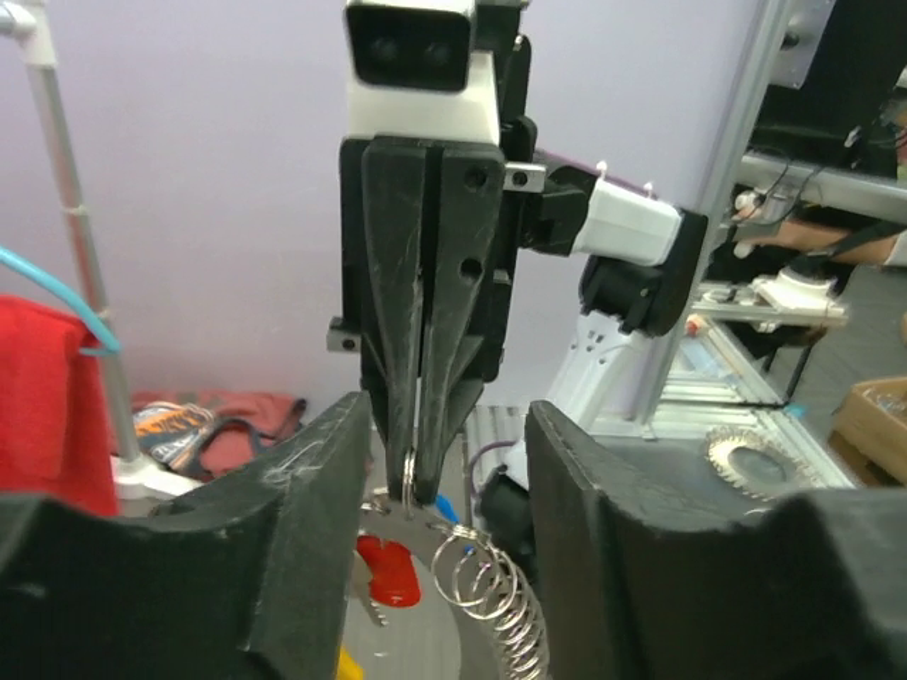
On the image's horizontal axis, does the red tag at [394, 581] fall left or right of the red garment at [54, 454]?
right
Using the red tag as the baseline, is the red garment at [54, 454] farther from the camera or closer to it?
farther
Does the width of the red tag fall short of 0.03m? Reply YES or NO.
YES
